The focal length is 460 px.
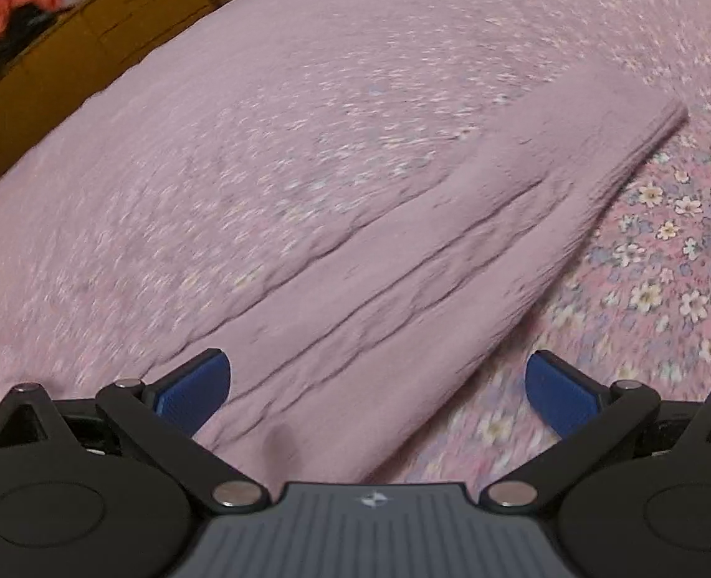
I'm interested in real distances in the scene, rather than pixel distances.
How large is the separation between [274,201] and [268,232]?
29 mm

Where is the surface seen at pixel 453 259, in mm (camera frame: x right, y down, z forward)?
(41, -12, 192)

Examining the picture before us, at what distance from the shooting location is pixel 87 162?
1.997 ft

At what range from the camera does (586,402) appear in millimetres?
92

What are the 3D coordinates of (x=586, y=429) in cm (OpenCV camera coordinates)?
(3.9, 2.5, 7.0)

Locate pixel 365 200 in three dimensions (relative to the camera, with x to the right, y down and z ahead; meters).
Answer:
(0.005, -0.046, 0.242)

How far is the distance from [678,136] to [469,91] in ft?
0.436

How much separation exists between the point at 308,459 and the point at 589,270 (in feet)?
0.424

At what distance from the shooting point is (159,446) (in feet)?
0.226

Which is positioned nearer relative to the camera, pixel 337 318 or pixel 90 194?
pixel 337 318

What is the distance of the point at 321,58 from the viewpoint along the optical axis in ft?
1.382

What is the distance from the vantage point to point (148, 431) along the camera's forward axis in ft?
0.237

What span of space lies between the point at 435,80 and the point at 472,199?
134 millimetres

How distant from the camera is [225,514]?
5.6cm

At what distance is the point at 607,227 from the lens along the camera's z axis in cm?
17.6

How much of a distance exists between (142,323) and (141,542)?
0.791 feet

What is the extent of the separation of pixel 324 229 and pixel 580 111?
15.1cm

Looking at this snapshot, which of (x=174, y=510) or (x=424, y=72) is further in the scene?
(x=424, y=72)

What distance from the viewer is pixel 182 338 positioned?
0.777 feet

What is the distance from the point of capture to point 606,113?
20.3 cm

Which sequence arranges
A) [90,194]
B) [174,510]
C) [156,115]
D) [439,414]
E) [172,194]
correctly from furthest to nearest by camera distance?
[156,115] → [90,194] → [172,194] → [439,414] → [174,510]

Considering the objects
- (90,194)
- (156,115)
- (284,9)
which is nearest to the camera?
(90,194)
